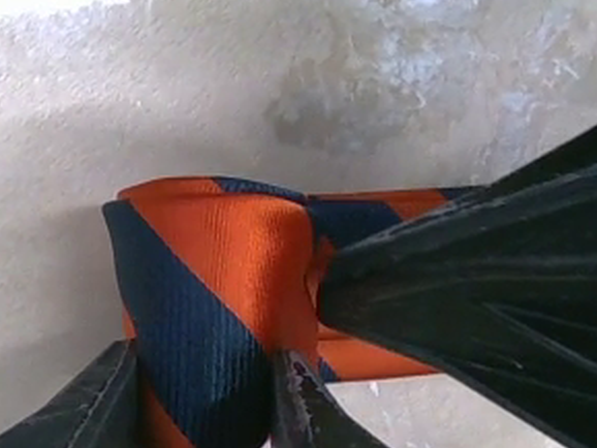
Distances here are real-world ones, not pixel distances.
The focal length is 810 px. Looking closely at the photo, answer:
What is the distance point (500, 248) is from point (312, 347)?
1.56 inches

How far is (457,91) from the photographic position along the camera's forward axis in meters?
0.216

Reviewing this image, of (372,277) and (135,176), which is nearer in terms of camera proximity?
(372,277)

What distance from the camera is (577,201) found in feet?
0.411

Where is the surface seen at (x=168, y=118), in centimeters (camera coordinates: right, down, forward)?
(-3.0, -2.4, 18.4)

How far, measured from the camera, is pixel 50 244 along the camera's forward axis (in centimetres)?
17.5

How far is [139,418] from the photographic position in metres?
0.130

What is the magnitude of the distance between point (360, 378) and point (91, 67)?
0.313 feet

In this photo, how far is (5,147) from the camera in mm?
169

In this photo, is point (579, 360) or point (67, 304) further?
point (67, 304)

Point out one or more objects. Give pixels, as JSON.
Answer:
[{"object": "coiled striped tie", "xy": [207, 271]}]

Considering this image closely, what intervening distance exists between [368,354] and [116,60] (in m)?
0.088

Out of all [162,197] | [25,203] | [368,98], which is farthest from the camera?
[368,98]

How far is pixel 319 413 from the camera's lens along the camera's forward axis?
0.107 metres

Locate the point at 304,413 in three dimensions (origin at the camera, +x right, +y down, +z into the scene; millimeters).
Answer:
(1, 25, 107)

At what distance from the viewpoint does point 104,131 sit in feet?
0.583

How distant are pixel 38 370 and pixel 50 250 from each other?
0.089 ft

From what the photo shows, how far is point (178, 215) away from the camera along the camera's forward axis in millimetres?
130
